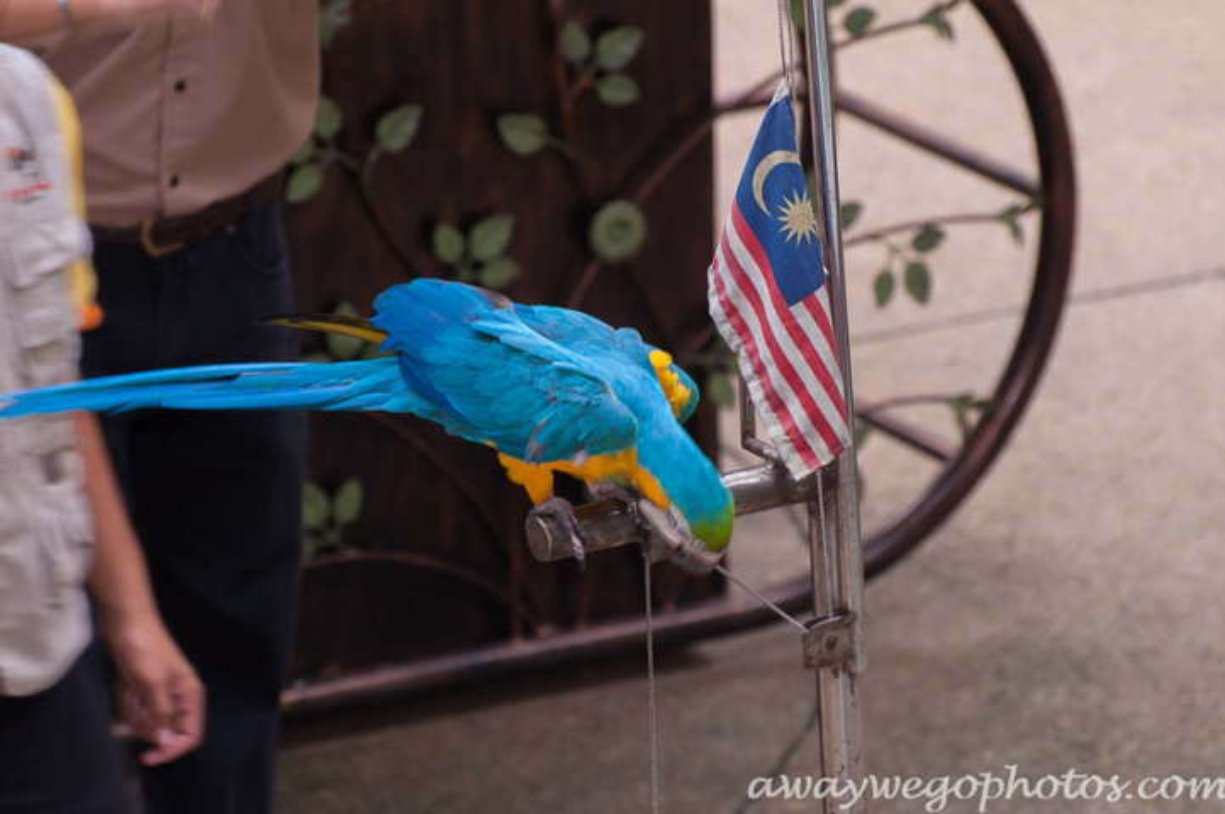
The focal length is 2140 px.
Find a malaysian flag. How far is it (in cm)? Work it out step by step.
Position in the image: (781, 301)
Edges: (781, 83), (801, 477)
Apparent size = sqrt((801 - 781)^2 + (477 - 83)^2) = 395 px
True size: about 36.0 cm
Depth = focal length * true size / apparent size = 2140 * 36.0 / 395 = 195.0 cm
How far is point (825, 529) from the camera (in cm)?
204.7
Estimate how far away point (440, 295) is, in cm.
199.6
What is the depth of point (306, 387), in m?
1.926
